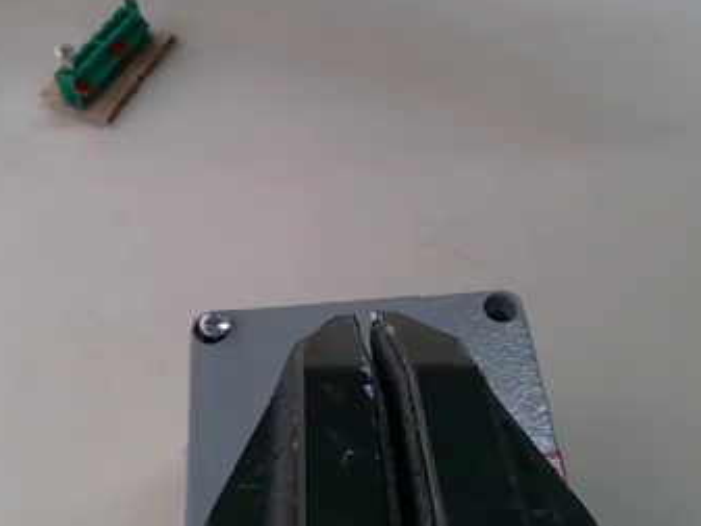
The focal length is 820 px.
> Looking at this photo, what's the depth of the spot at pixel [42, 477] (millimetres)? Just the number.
209
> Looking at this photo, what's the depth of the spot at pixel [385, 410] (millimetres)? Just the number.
75
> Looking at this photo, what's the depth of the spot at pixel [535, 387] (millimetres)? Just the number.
160
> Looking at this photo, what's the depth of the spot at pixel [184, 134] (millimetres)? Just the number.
284
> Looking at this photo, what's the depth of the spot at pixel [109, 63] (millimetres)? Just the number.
289
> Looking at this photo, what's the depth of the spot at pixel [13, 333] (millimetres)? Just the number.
236
